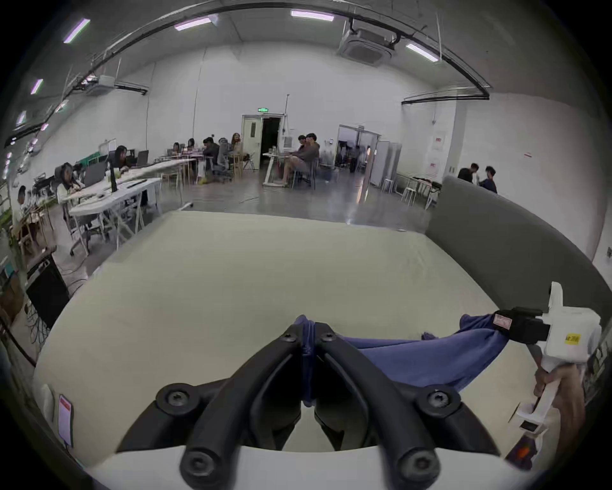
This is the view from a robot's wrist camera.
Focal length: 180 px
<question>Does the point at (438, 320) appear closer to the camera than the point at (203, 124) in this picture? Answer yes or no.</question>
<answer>yes</answer>
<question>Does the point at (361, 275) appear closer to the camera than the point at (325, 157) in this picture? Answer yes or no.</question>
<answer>yes</answer>
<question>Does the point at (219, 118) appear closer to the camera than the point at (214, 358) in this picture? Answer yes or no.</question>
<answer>no</answer>
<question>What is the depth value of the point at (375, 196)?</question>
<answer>It's about 4.91 m away.</answer>
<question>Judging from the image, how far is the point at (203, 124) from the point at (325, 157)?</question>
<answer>Close to 4.80 m.</answer>
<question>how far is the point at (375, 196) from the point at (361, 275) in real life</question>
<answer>My estimate is 4.81 m.</answer>
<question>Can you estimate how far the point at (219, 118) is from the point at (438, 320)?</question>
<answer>About 7.55 m, straight-line.</answer>
